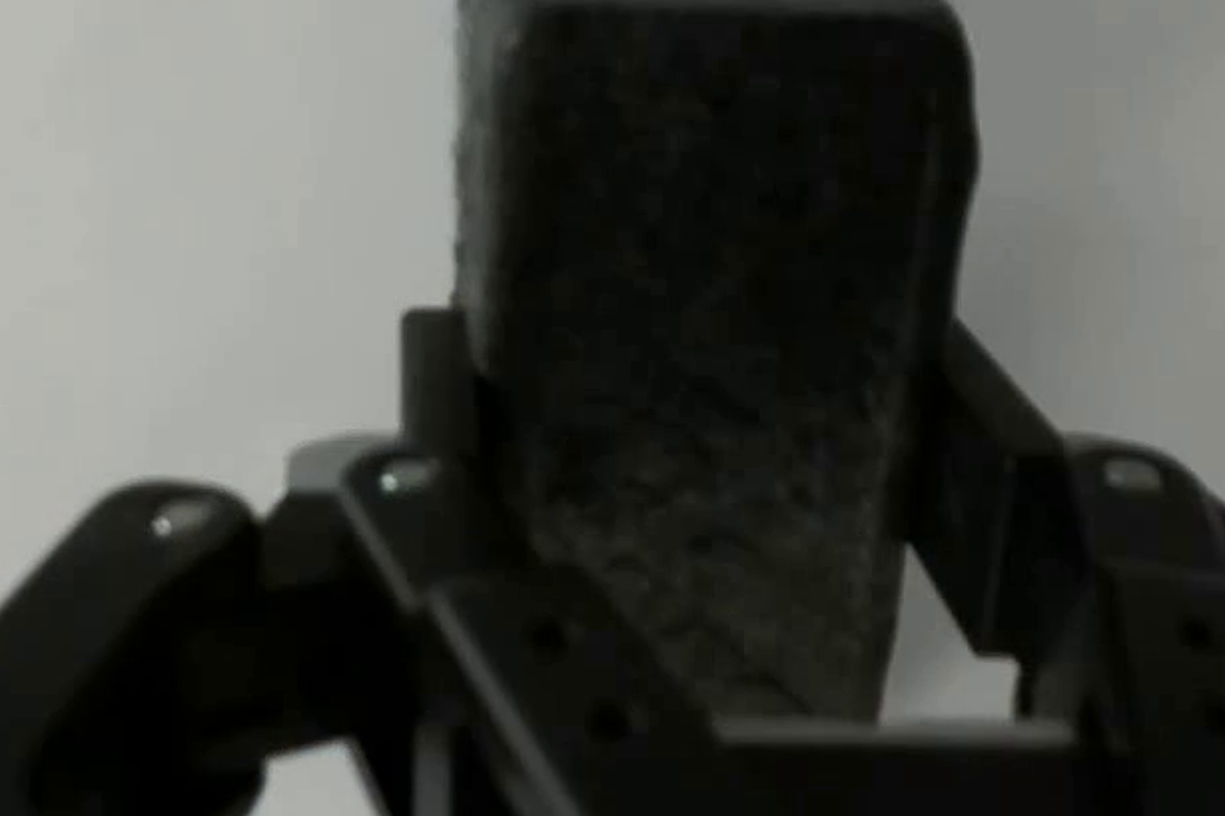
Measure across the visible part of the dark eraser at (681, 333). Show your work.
True size ≈ 4.8 cm
Endpoints: (466, 329), (941, 338)
Size in pixels = √((941 − 466)² + (338 − 329)²) = 475 px
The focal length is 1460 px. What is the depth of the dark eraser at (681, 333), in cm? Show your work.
Distance = focal length × true size ÷ size in pixels = 1460 × 4.8 ÷ 475 = 14.8 cm
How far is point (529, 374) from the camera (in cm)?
14.7
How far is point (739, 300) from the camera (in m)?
0.145
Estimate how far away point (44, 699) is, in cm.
9.6
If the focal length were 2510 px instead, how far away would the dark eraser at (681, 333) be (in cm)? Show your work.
Distance = focal length × true size ÷ size in pixels = 2510 × 4.8 ÷ 475 = 25.4 cm
